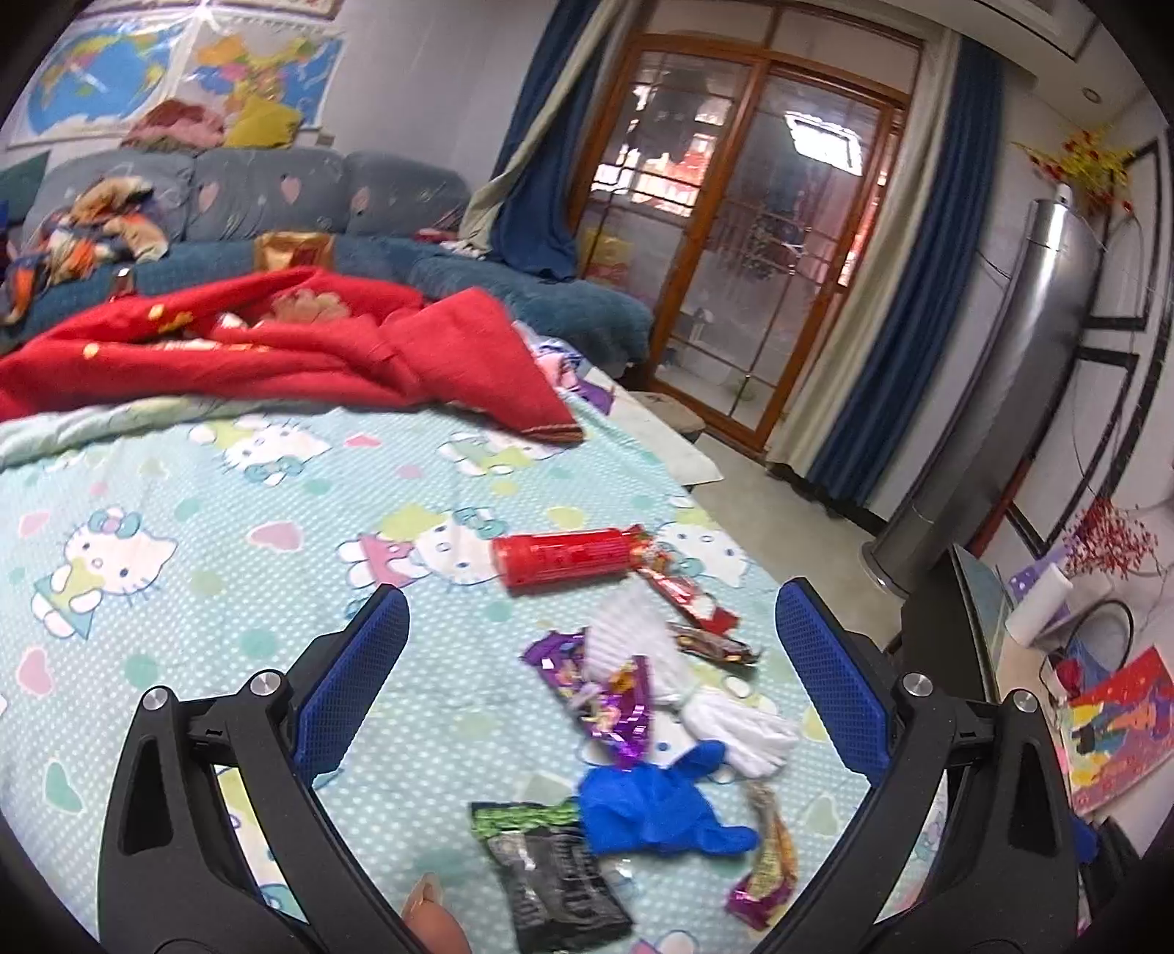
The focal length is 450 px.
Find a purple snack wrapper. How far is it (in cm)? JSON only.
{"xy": [613, 710], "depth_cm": 18.8}
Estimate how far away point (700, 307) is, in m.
2.325
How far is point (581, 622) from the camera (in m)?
0.268
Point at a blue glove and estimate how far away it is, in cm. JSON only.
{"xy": [642, 806], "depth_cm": 14.4}
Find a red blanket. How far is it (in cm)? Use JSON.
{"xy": [336, 339], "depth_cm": 37.4}
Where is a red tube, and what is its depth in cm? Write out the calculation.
Position in the image: (532, 558)
Edges: (566, 533), (572, 578)
Size in the image = sqrt((572 - 566)^2 + (578 - 533)^2) = 45 px
Real size ≈ 2.9 cm
Distance = focal length * real size / size in the image = 450 * 2.9 / 45 = 29.0 cm
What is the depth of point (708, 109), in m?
1.881
